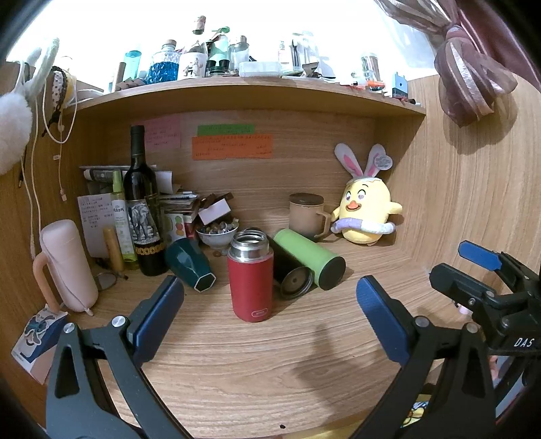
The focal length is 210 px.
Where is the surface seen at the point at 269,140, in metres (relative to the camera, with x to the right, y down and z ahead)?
(-0.003, -0.204, 0.518)

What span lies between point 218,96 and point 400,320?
40.8 cm

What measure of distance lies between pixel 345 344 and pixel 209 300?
22.4cm

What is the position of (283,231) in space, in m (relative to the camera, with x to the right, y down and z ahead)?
(0.028, 0.027, 0.460)

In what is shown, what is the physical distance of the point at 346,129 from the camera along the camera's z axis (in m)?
0.538

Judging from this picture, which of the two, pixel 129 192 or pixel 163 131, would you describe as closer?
pixel 129 192

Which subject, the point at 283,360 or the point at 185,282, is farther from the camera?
the point at 185,282

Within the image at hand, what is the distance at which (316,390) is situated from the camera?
166 millimetres

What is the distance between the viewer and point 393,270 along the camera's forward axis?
1.299ft

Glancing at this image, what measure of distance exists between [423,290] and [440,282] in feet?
1.002

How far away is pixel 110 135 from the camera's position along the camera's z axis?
41.5cm

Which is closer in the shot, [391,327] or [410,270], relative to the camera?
[391,327]

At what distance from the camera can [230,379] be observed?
18.2cm

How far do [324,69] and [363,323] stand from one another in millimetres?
640

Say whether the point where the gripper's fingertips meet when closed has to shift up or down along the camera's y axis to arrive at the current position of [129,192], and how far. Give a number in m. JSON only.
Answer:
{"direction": "up", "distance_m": 0.082}

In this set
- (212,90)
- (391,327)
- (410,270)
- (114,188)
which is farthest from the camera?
(410,270)

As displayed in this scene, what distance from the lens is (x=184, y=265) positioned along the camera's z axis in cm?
33.2

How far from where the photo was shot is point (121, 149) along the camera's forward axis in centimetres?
44.1

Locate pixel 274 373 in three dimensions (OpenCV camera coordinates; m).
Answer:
(0.005, 0.181, 0.194)

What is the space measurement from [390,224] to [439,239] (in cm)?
13.6

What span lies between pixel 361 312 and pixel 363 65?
62.1cm

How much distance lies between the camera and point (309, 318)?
286mm

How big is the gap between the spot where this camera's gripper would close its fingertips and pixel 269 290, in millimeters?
153

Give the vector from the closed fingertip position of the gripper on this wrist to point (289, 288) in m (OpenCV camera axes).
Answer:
(0.033, 0.082, 0.202)

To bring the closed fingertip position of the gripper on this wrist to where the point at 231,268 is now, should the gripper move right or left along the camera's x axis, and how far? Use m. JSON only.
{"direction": "left", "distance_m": 0.049}

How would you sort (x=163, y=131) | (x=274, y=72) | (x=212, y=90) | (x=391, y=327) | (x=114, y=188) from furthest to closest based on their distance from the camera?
(x=163, y=131) → (x=114, y=188) → (x=212, y=90) → (x=274, y=72) → (x=391, y=327)

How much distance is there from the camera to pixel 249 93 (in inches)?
12.66
